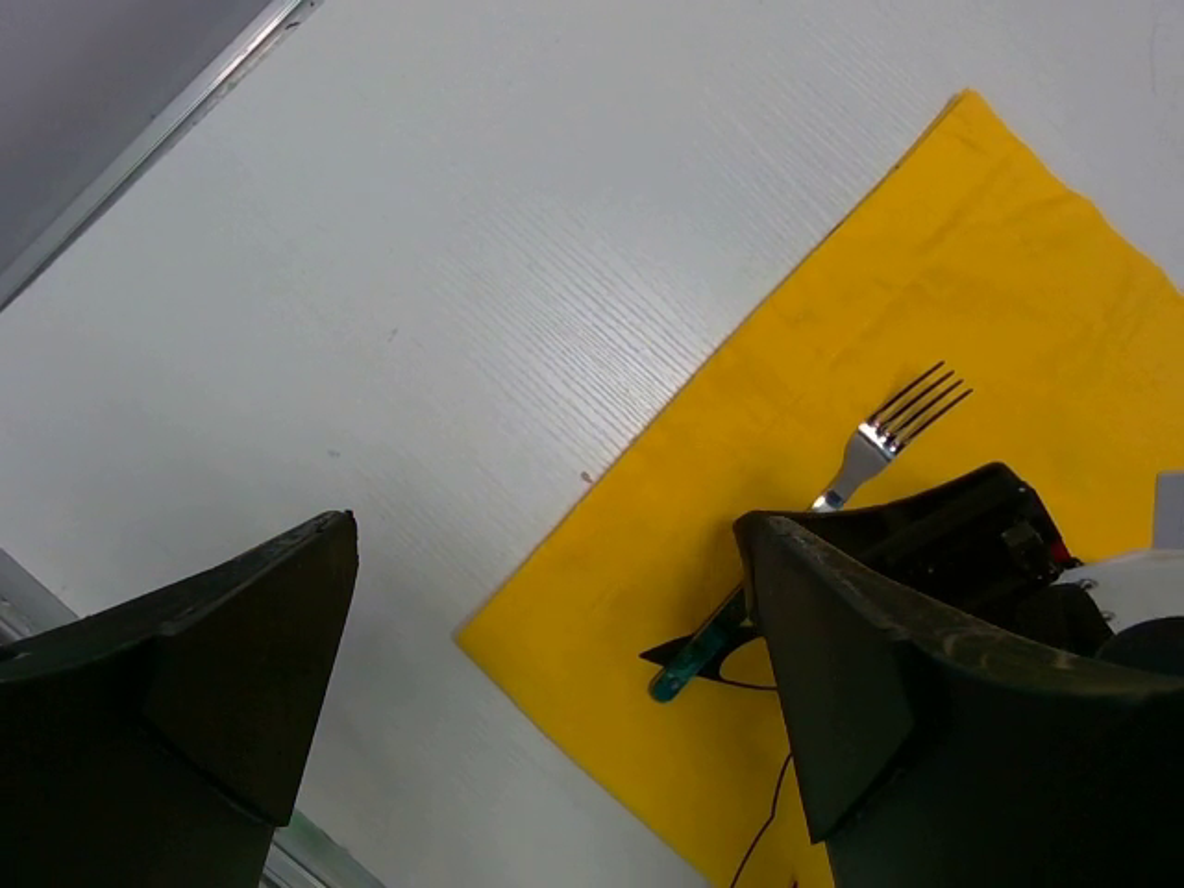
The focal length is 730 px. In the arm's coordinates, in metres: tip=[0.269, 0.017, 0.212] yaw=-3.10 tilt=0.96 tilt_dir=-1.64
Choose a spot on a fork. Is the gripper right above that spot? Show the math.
Fork: at (898, 420)
Spot straight below the gripper: (509, 512)
Gap right in the image ≈ 0.193 m
Gap up in the image ≈ 0.045 m
Image right, in the arm's axes = (cos(yaw), sin(yaw)) = (cos(-3.10), sin(-3.10)) = (-0.999, -0.042)
Image up, in the arm's axes = (-sin(yaw), cos(yaw)) = (0.042, -0.999)
Move = gap right * image right + gap up * image up = 0.193 * (-0.999, -0.042) + 0.045 * (0.042, -0.999) = (-0.191, -0.053) m
Target = tip + move = (0.269, 0.017) + (-0.191, -0.053) = (0.078, -0.036) m
Distance to move = sqrt((-0.191)^2 + (-0.053)^2) = 0.198 m
Lined up (within 0.02 m)? 0.198 >= 0.02, so no
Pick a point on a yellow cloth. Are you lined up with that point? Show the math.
Yellow cloth: at (972, 263)
Spot straight below the gripper: (509, 512)
Gap right in the image ≈ 0.234 m
Gap up in the image ≈ 0.126 m
Image right, in the arm's axes = (cos(yaw), sin(yaw)) = (cos(-3.10), sin(-3.10)) = (-0.999, -0.042)
Image up, in the arm's axes = (-sin(yaw), cos(yaw)) = (0.042, -0.999)
Move = gap right * image right + gap up * image up = 0.234 * (-0.999, -0.042) + 0.126 * (0.042, -0.999) = (-0.228, -0.136) m
Target = tip + move = (0.269, 0.017) + (-0.228, -0.136) = (0.041, -0.119) m
Distance to move = sqrt((-0.228)^2 + (-0.136)^2) = 0.265 m
Lined up (within 0.02 m)? 0.265 >= 0.02, so no
